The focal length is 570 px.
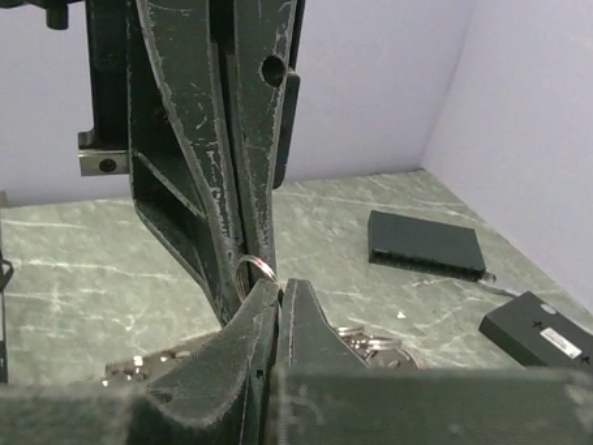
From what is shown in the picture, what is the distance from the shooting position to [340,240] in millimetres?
808

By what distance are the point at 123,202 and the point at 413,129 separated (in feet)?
1.710

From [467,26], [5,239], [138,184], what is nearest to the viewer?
[138,184]

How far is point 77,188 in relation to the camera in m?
0.809

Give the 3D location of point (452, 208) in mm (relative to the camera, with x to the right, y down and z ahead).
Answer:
(261, -24, 937)

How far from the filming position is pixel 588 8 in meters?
0.730

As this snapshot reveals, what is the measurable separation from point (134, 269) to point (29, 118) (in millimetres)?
243

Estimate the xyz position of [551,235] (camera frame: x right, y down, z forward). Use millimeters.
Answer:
(372, 19, 812)

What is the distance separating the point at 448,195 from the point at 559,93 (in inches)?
10.18

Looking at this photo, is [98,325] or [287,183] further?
[287,183]

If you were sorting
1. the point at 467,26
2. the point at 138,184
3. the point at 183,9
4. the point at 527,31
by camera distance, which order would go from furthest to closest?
the point at 467,26, the point at 527,31, the point at 138,184, the point at 183,9

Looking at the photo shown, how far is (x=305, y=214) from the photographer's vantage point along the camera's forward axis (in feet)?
2.795

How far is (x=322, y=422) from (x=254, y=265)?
0.131 m

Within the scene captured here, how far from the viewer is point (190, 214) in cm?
18.5

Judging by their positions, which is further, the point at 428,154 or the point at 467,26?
the point at 428,154

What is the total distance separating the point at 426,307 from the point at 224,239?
591mm

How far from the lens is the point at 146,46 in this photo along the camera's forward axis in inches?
6.95

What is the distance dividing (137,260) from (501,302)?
1.560 ft

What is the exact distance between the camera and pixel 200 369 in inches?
3.43

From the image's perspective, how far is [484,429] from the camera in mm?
32

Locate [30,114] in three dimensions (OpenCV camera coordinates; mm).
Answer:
(-340, -138, 728)

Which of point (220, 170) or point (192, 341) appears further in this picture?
point (192, 341)

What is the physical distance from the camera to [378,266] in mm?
769
